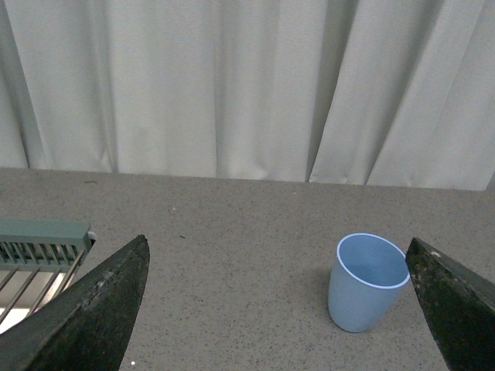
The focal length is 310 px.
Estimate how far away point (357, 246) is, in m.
0.38
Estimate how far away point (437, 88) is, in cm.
53.6
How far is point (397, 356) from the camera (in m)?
0.36
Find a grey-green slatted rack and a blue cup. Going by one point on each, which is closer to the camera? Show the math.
Grey-green slatted rack: pixel (43, 243), depth ~ 47.1 cm
Blue cup: pixel (366, 291), depth ~ 32.0 cm
Comparison: 32.0 < 47.1
Closer to the camera: blue cup
